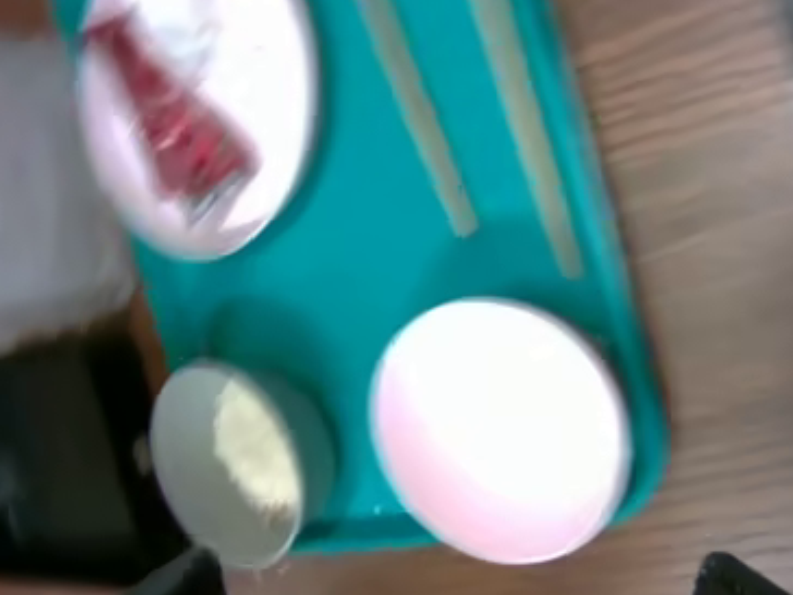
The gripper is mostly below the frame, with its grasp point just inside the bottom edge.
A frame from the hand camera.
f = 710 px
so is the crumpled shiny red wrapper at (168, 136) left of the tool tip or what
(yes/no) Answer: yes
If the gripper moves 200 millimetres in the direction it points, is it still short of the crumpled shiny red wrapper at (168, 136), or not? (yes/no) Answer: yes
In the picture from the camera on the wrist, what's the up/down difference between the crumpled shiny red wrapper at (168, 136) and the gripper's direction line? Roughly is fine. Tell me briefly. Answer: Target offset 4 millimetres up.
